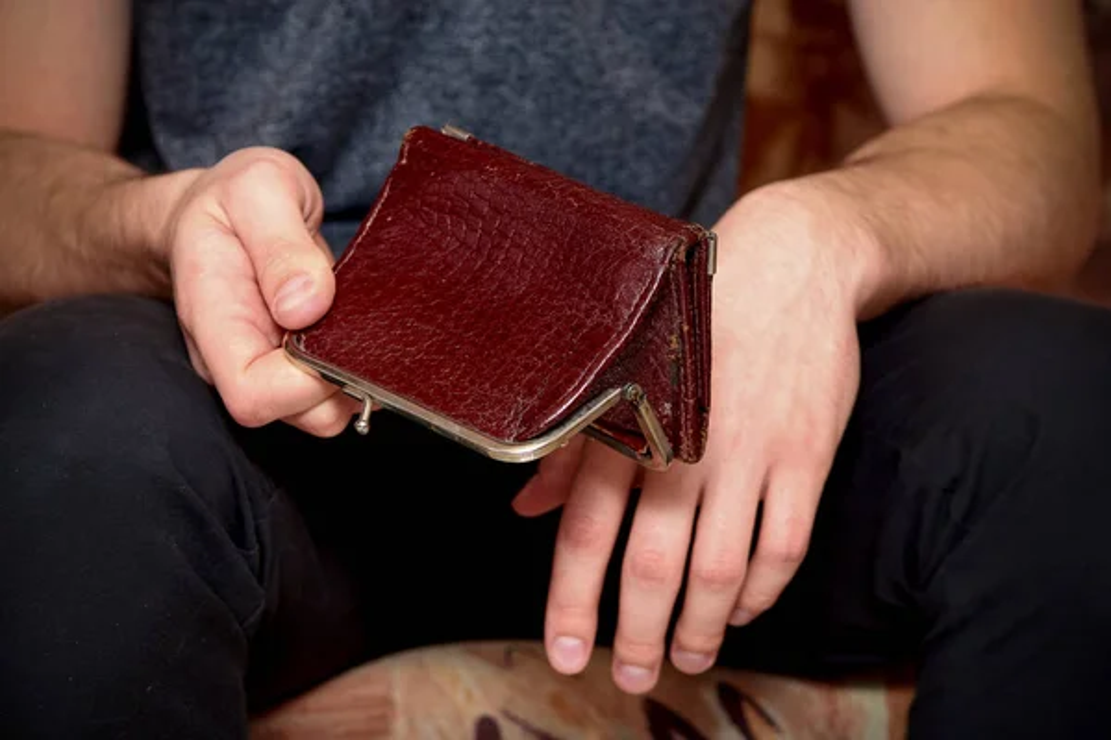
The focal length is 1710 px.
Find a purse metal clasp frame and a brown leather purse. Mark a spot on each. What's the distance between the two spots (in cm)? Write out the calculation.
Purse metal clasp frame: pixel (499, 446), depth ≈ 48.1 cm
Brown leather purse: pixel (519, 308), depth ≈ 50.2 cm
Difference in the image plane ≈ 4.0 cm
Depth difference = 50.2 - 48.1 = 2.1 cm
Distance = √(difference in the image plane² + depth difference²) = √(4.0² + 2.1²) = 4.5 cm
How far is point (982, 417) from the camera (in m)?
0.523
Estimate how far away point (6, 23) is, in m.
0.699
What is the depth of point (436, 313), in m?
0.511
